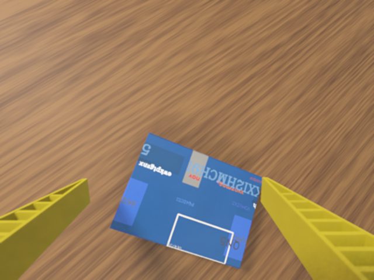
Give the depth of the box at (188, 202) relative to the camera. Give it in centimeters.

14.7

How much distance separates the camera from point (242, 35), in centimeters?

20.7

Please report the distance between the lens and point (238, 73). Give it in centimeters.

19.9

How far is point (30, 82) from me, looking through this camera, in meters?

0.157

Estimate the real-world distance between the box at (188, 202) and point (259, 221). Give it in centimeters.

7.7

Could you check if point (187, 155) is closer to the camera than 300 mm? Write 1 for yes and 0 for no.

1

